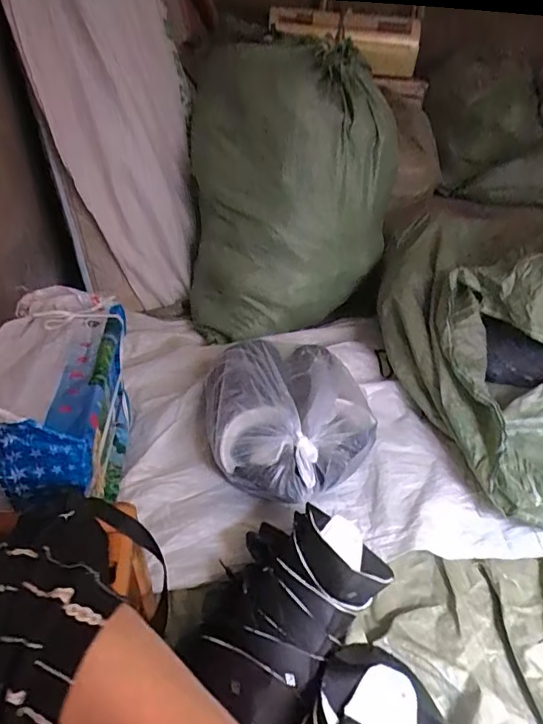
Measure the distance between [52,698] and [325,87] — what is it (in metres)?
1.311

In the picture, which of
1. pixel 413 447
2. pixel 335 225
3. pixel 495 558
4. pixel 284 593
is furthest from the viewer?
pixel 335 225

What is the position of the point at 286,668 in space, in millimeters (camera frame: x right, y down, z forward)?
(20, 402, 655)

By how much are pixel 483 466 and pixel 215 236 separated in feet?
2.843

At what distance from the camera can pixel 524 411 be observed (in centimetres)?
120.4

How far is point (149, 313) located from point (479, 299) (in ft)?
3.100

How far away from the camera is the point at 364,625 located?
82.3cm

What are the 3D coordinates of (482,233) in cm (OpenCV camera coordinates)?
(67.3, -40.8, 159.3)

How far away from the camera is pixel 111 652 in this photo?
0.805 feet

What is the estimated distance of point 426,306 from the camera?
1.303 metres

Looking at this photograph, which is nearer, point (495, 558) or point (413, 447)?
point (495, 558)

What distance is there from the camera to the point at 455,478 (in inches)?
43.90

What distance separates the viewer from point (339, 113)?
48.61 inches

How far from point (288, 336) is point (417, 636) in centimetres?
82.5

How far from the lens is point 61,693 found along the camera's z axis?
24.2cm

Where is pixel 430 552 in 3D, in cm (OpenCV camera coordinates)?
(29.6, 35.3, 92.7)

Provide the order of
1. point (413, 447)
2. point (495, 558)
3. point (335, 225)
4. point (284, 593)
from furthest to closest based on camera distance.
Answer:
point (335, 225)
point (413, 447)
point (495, 558)
point (284, 593)

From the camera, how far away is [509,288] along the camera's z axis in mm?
1255

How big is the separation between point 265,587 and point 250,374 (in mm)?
475

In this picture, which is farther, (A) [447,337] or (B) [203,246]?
(B) [203,246]

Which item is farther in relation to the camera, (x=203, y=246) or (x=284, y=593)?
(x=203, y=246)

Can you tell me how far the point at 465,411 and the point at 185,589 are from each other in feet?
2.362

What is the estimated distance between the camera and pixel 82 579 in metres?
0.264
